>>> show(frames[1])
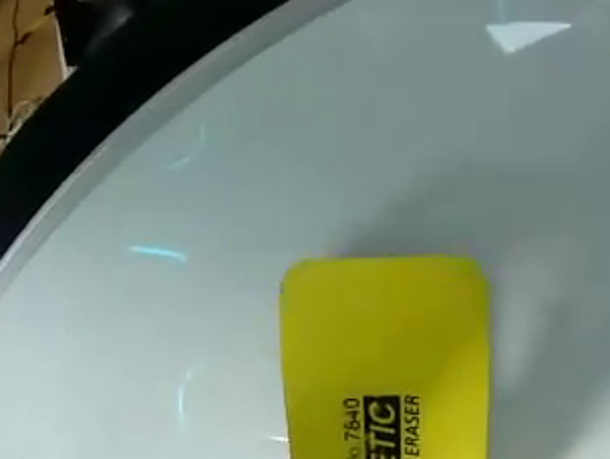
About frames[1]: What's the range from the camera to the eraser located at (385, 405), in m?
0.084 meters
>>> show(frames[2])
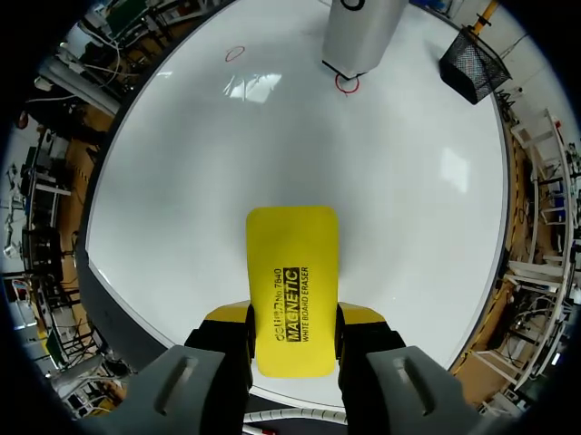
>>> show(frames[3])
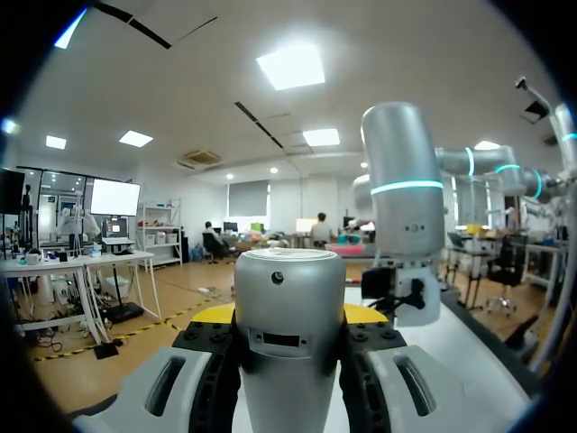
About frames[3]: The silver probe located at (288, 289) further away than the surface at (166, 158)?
no
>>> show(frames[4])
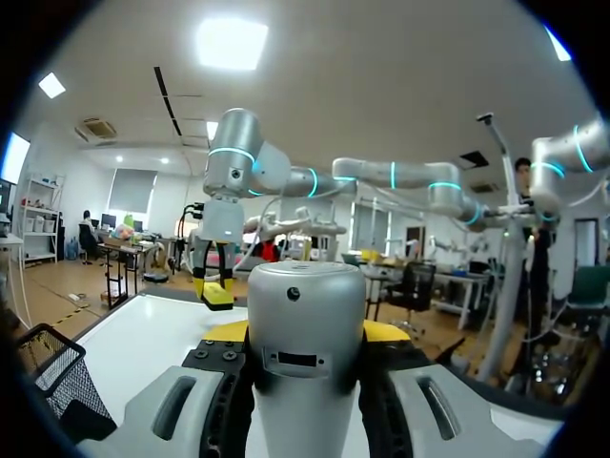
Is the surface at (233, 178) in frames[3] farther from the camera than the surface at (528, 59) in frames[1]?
yes
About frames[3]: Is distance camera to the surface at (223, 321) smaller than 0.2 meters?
yes
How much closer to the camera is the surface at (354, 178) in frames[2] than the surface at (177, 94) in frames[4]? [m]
1.482 meters
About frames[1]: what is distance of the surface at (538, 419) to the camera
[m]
0.101 meters
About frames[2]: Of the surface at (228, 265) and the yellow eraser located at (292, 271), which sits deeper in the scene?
the surface at (228, 265)
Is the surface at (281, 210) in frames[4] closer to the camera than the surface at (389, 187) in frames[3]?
no
